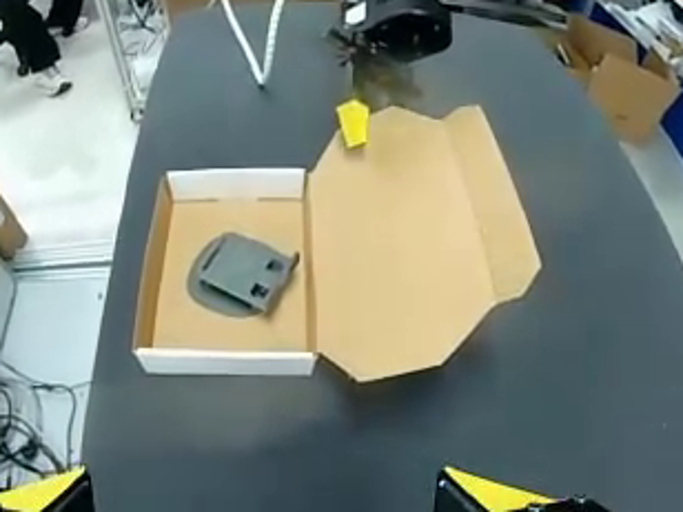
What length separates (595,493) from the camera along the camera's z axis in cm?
33.9

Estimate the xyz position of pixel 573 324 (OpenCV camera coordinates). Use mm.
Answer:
(241, 62, 437)

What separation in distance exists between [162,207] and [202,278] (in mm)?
95

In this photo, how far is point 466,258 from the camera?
1.148 ft

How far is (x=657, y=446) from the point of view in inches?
14.52

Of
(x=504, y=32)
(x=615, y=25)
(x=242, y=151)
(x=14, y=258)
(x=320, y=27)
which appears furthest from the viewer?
(x=615, y=25)

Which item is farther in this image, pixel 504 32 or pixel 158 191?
pixel 504 32

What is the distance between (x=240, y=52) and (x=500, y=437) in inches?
24.31

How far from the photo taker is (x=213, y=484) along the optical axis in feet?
1.038

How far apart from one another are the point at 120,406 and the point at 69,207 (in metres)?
1.333

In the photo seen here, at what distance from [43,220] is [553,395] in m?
1.581

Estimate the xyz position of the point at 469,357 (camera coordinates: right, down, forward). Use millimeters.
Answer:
(116, 88, 403)

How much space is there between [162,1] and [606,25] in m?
2.486

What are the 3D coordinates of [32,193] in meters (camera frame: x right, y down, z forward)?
(-1.115, -0.265, 1.436)

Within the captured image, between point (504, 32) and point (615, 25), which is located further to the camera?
point (615, 25)

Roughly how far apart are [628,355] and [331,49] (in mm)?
577

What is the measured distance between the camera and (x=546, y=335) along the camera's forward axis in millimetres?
425

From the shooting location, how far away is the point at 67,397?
950 millimetres

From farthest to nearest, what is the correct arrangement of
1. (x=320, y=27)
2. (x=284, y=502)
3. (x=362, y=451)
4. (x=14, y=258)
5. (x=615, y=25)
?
1. (x=615, y=25)
2. (x=14, y=258)
3. (x=320, y=27)
4. (x=362, y=451)
5. (x=284, y=502)

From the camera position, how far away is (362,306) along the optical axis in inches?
14.10

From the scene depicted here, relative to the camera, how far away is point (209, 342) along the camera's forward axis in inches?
15.12

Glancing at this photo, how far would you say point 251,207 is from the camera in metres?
0.475

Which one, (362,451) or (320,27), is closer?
(362,451)
